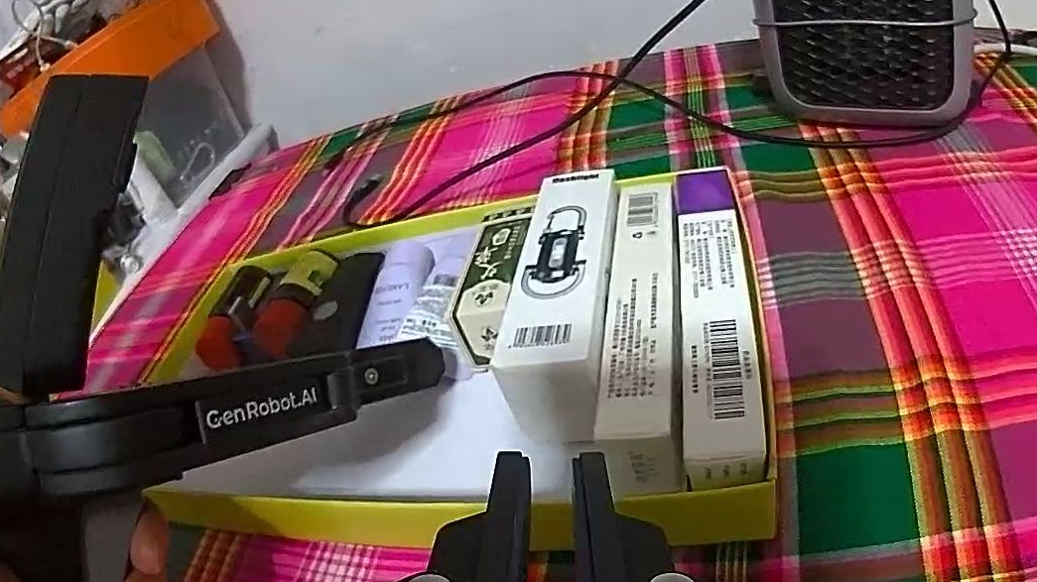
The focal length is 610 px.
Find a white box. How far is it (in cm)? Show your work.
Position in the image: (551, 332)
Edge pixels: (509, 299), (604, 308)
Apparent size = √((604 − 509)² + (308 − 299)²) = 95 px
Real size ≈ 3.1 cm
Depth = focal length × real size / apparent size = 610 × 3.1 / 95 = 19.9 cm
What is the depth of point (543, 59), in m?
0.637
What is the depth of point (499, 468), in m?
0.112
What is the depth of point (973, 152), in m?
0.257
